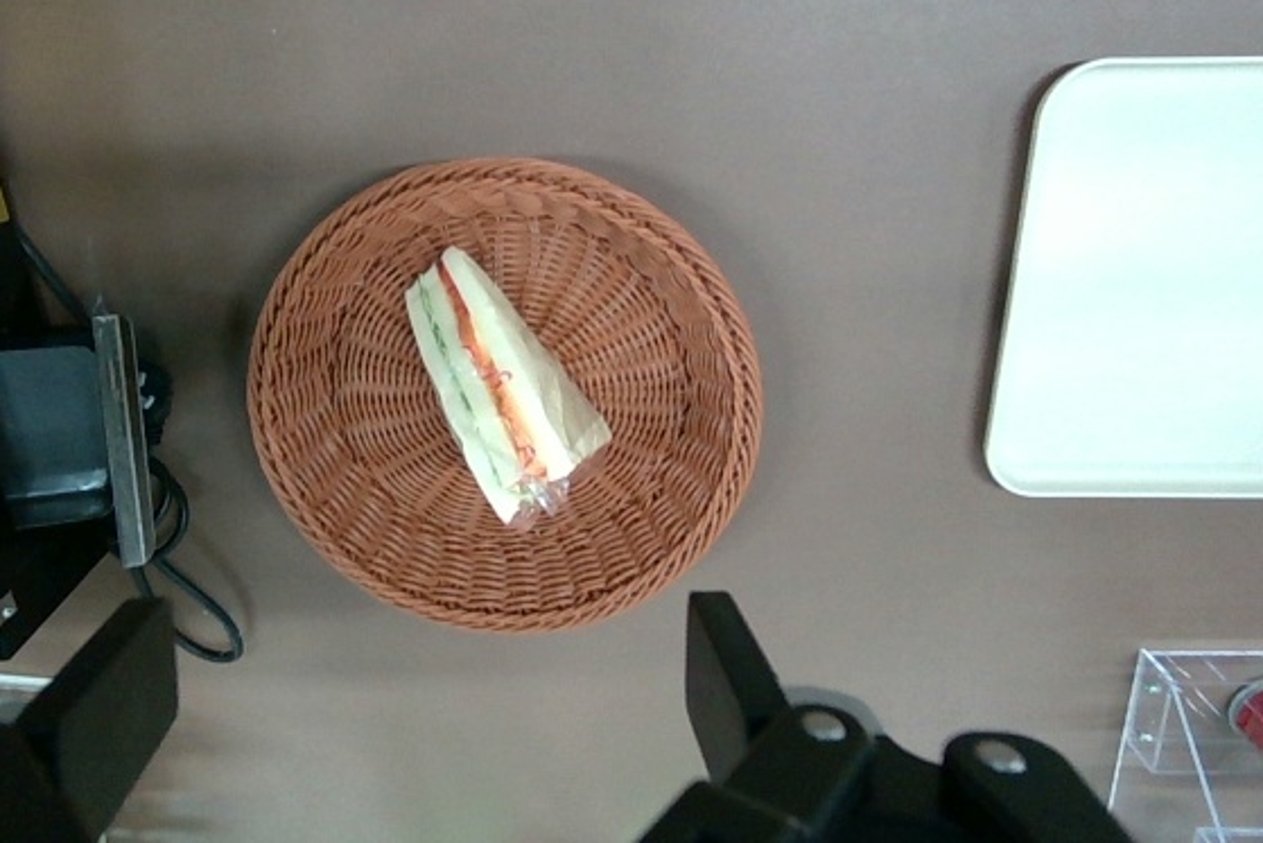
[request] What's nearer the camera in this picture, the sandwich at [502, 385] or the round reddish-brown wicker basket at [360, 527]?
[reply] the sandwich
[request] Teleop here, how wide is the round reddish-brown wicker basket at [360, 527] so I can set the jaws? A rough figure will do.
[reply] roughly 29 centimeters
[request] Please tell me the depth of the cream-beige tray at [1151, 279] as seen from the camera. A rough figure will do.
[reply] roughly 51 centimeters
